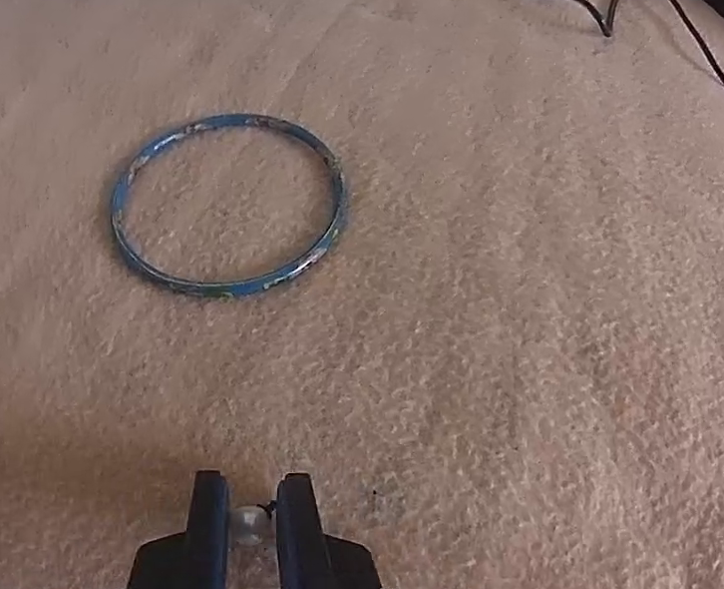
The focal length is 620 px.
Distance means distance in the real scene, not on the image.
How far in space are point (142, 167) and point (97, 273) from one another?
42mm

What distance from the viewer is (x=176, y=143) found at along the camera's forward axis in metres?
0.189

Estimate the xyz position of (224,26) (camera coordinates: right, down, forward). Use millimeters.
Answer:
(-52, -110, 230)

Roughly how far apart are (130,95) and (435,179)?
112 mm

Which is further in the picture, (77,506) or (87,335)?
(87,335)

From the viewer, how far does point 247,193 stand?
177 millimetres

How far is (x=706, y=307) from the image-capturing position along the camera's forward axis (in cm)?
16.9

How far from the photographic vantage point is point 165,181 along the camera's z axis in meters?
0.179

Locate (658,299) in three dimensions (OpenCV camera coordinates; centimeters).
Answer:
(8.9, 0.1, 16.8)

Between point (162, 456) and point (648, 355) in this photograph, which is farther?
point (648, 355)

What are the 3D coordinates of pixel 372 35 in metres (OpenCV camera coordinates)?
(0.007, -0.103, 0.231)

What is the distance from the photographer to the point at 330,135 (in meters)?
0.195

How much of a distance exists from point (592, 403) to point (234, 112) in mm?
144

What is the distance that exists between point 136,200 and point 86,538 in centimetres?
10.1

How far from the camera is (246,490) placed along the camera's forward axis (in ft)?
0.424

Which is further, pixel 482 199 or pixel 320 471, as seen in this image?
pixel 482 199

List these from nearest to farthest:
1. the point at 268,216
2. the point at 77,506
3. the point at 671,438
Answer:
the point at 77,506 → the point at 671,438 → the point at 268,216

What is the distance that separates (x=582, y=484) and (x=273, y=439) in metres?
0.075

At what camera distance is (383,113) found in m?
0.203

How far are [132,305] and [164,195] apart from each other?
0.131 ft

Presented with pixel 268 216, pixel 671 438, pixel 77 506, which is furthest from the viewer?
pixel 268 216

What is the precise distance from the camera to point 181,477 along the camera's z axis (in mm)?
129

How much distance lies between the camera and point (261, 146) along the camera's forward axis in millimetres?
190
